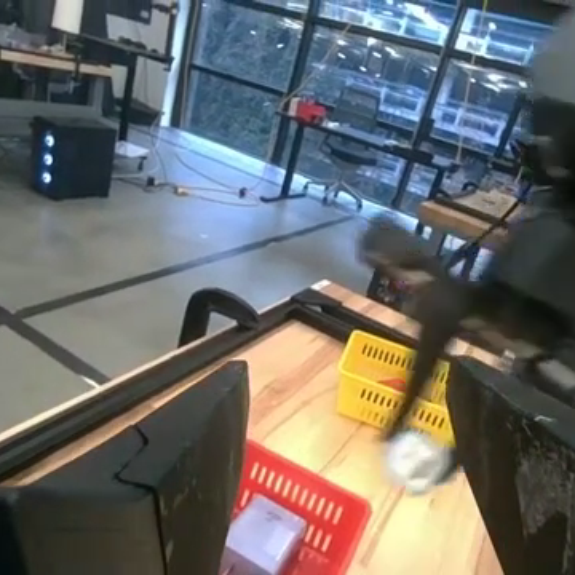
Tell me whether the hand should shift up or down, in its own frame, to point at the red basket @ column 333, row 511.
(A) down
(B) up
A
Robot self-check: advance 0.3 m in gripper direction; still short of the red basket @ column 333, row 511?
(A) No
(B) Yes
A
